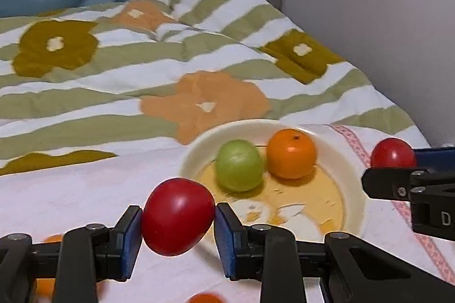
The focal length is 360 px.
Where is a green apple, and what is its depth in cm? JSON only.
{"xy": [239, 165], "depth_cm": 34.2}
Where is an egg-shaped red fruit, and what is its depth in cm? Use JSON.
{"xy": [178, 216], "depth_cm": 13.8}
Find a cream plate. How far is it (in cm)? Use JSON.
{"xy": [352, 184], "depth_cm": 34.3}
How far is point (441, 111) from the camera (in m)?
0.813
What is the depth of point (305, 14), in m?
1.330
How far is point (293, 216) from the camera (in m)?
0.338
